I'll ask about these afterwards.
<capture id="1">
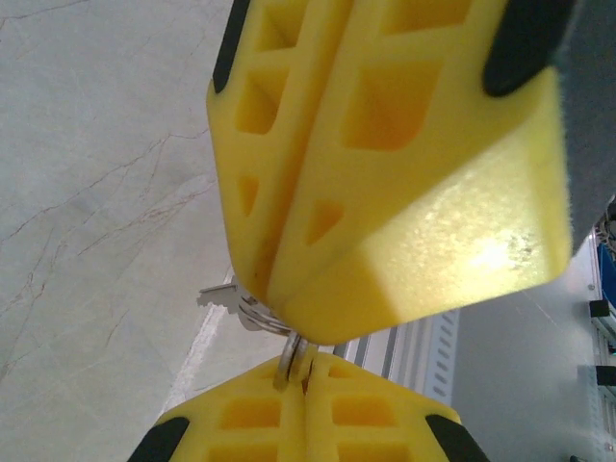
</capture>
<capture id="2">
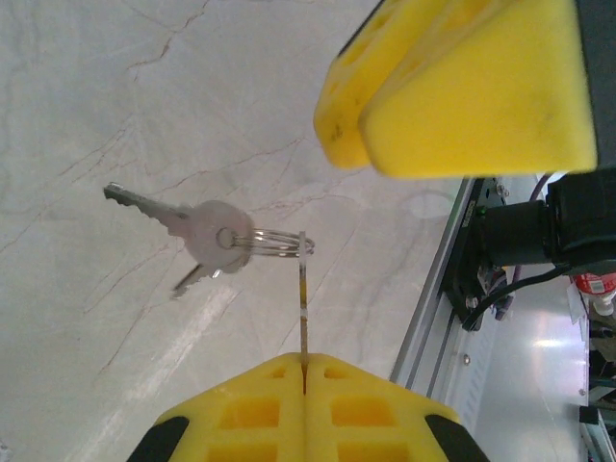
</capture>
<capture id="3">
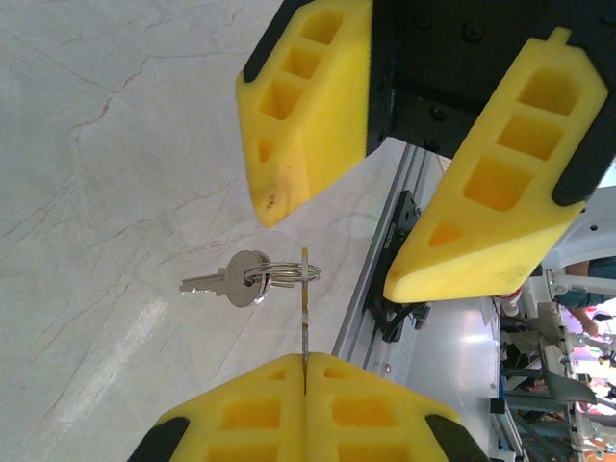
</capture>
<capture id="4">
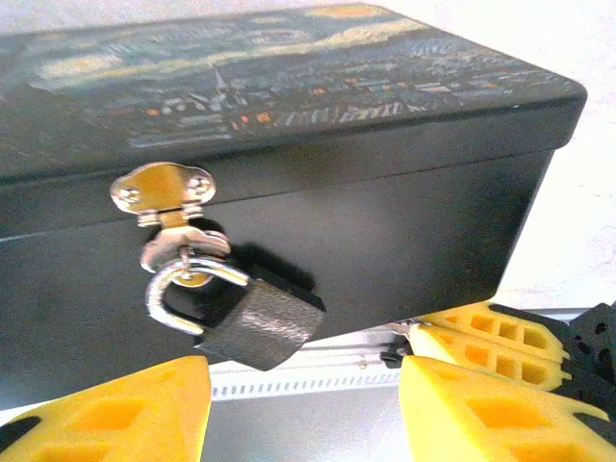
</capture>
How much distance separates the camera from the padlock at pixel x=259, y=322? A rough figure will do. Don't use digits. Eleven centimetres.
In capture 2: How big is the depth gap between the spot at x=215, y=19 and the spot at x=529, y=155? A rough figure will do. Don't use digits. Twelve centimetres.
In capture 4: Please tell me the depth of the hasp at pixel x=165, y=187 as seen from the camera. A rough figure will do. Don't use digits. Nine centimetres.
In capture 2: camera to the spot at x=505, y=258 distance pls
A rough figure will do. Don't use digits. Thirty-six centimetres.
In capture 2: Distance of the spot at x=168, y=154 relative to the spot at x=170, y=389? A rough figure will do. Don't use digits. Ten centimetres.
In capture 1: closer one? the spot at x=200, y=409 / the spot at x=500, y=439 The spot at x=200, y=409.
